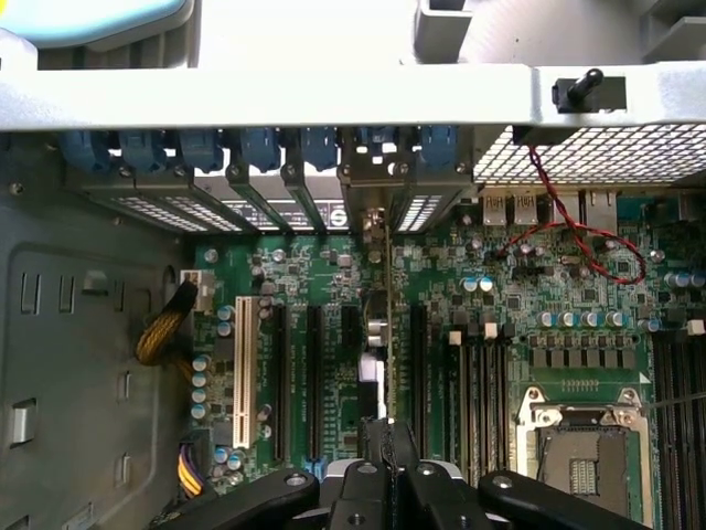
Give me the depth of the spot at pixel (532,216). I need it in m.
0.248

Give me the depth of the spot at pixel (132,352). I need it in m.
0.210

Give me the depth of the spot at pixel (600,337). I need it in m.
0.255

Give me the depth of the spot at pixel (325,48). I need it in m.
0.295

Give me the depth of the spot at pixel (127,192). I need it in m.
0.163

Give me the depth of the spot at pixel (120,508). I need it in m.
0.198

